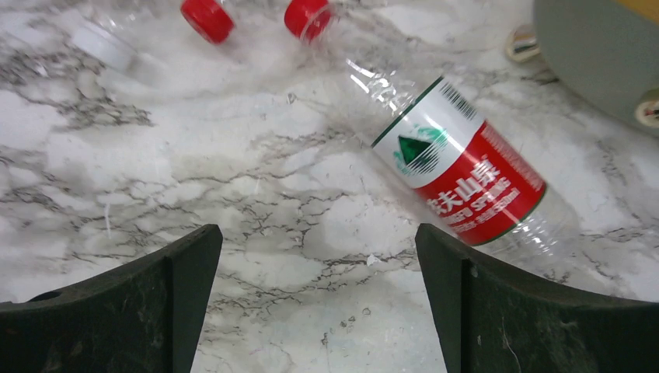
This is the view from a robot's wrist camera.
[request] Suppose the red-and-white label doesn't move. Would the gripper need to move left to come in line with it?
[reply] no
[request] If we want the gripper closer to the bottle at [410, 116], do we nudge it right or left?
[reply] right
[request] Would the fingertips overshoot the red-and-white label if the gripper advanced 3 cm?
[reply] no
